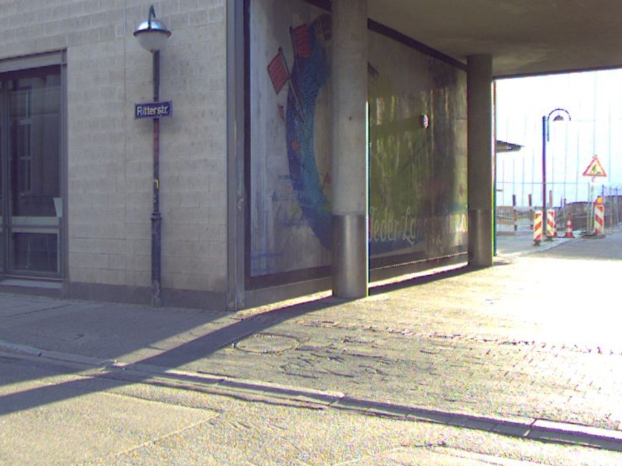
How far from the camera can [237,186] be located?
1005 cm

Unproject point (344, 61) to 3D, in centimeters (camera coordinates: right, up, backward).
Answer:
(44, 228, -1150)

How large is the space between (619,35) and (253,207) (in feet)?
31.1

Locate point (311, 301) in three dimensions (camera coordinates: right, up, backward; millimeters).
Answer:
(-21, -849, -10726)

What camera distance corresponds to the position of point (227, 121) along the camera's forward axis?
10.1m

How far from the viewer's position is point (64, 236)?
11338 mm

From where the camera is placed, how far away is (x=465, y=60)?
18422 mm

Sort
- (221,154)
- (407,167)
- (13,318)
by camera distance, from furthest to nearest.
(407,167), (221,154), (13,318)

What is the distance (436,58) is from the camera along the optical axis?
54.9 ft

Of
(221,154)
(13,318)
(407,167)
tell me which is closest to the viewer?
(13,318)

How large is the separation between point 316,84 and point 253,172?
7.06ft

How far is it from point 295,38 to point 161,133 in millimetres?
2343

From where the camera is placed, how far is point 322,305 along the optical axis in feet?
33.9

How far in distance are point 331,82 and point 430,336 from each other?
4.87 metres

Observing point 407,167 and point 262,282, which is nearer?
point 262,282

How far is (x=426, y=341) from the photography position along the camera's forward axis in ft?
27.0

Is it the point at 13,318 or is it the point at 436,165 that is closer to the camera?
the point at 13,318

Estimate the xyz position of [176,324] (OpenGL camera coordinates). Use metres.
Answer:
(-1.52, -1.00, -9.26)

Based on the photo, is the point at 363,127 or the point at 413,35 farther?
the point at 413,35

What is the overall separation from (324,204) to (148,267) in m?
2.93

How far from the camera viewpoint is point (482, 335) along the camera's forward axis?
27.9 ft

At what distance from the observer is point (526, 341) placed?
329 inches

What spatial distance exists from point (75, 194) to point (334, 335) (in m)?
4.61
